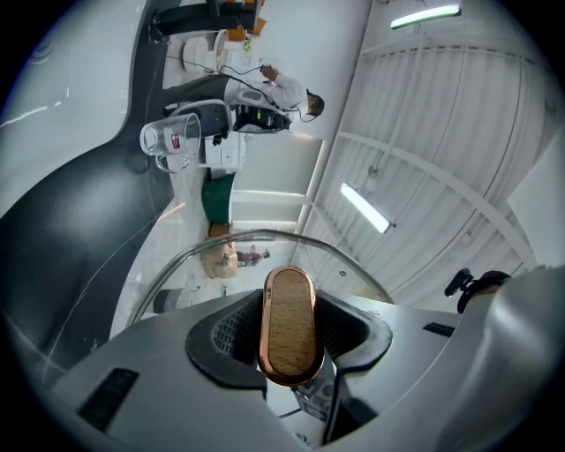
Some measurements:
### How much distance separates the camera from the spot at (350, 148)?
2.43 metres.

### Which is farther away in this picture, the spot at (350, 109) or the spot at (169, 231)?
The spot at (350, 109).

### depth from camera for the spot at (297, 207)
3.93 metres.

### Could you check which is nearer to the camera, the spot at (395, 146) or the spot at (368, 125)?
The spot at (395, 146).

